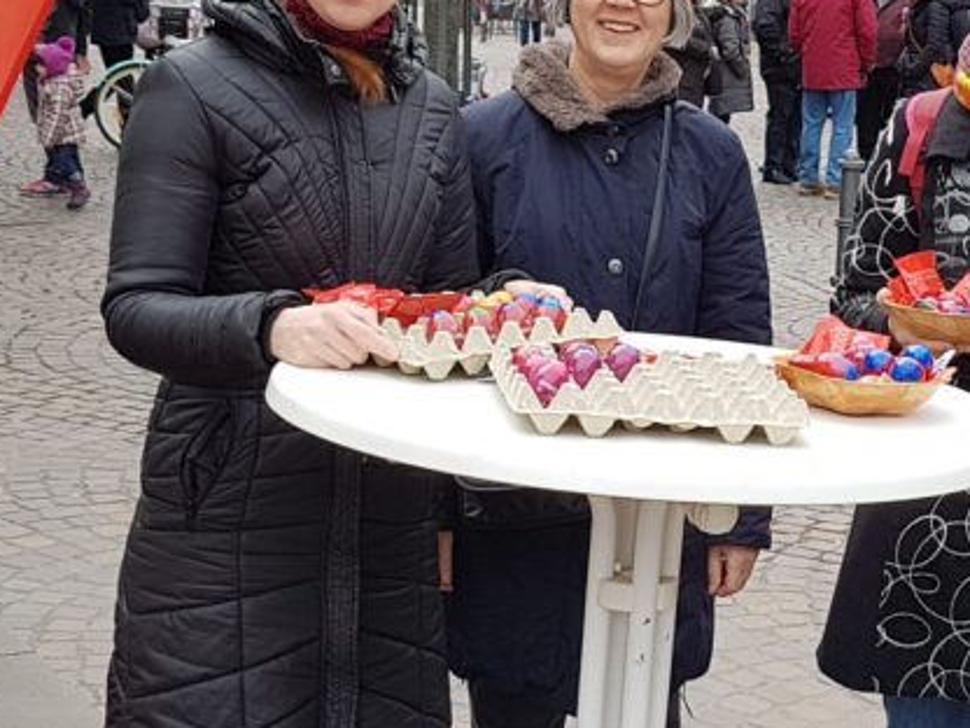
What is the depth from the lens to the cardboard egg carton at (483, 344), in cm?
234.2
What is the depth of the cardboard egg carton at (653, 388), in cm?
215.8
